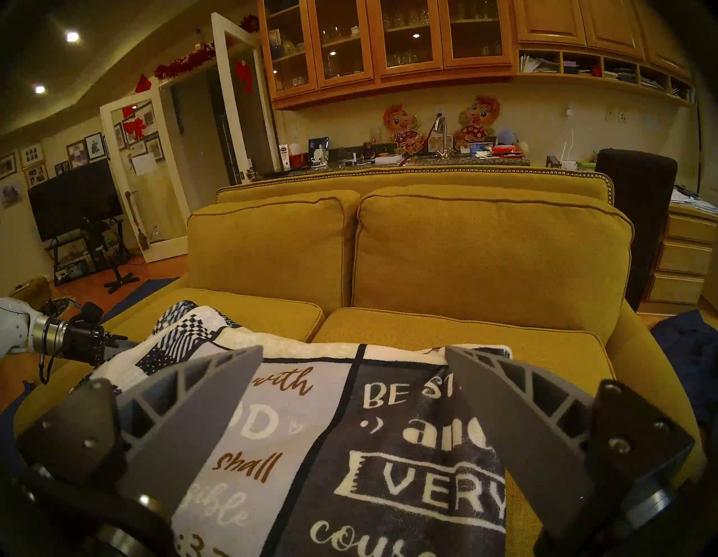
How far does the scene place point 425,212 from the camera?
2.044 ft

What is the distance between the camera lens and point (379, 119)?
203.8cm

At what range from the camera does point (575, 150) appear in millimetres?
1594

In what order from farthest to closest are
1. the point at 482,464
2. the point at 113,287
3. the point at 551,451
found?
the point at 113,287, the point at 482,464, the point at 551,451

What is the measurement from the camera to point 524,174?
0.693m

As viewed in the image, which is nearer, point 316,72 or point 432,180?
point 432,180

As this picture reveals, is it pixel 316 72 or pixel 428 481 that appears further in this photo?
pixel 316 72

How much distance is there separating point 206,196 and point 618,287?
4099mm

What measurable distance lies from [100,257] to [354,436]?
4699mm

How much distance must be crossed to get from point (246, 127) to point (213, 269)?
1.671 m

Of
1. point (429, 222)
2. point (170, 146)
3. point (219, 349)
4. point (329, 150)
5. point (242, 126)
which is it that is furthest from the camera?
point (170, 146)

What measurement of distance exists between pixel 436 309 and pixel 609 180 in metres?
0.615

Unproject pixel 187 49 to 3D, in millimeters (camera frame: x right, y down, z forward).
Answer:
(-1733, -2358, 2321)

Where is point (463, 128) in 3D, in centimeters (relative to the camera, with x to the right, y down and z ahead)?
(78.5, -105.4, 184.0)

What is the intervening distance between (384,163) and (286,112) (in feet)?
3.895

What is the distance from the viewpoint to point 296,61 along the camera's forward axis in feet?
5.939

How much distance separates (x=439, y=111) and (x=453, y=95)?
0.459 feet

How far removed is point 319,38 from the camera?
1.651 metres

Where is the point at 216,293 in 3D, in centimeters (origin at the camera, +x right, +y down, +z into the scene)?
(-40.6, 5.4, 78.2)

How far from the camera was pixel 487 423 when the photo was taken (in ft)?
0.255

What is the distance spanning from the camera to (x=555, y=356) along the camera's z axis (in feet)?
1.428

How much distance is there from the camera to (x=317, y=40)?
1.655 m

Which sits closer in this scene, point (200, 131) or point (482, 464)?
point (482, 464)
